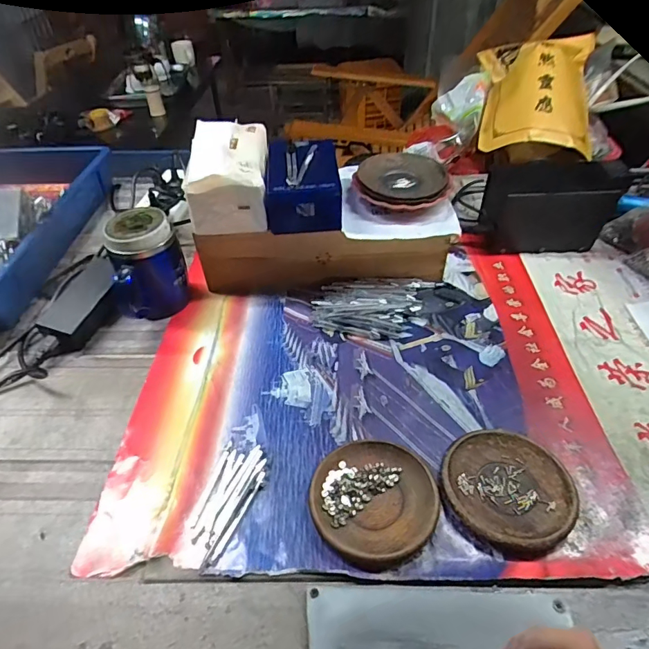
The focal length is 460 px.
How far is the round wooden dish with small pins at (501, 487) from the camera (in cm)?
42.9
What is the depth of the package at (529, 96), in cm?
87.9
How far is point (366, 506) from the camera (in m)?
0.419
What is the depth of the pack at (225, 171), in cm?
61.3
